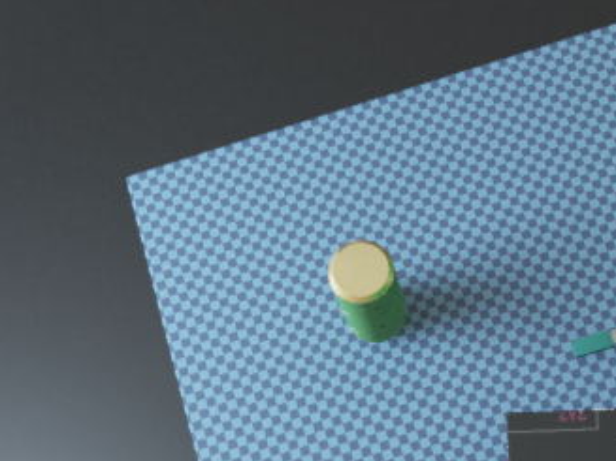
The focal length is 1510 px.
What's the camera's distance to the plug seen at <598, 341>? 1.29 m
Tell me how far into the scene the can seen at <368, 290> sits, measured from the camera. 1.20 m
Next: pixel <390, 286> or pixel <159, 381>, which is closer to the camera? pixel <390, 286>
